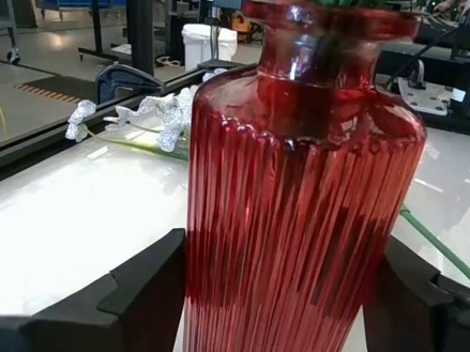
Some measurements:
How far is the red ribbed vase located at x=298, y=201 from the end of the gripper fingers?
1.6 inches
